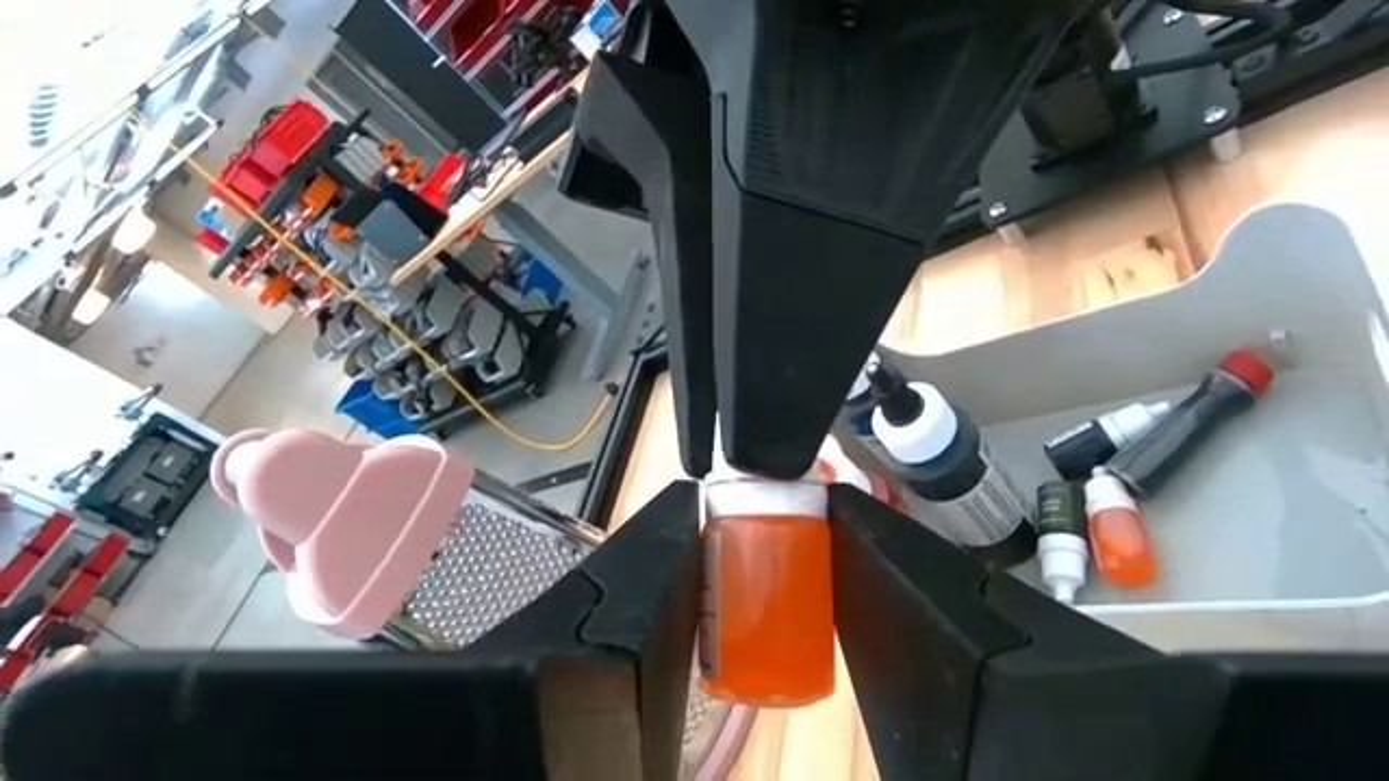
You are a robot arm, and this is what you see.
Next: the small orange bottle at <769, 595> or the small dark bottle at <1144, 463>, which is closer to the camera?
The small orange bottle

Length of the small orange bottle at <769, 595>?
Roughly 1.1in

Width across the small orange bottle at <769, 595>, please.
Roughly 0.7in

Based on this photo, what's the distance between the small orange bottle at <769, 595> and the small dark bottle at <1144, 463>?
Roughly 9.3in

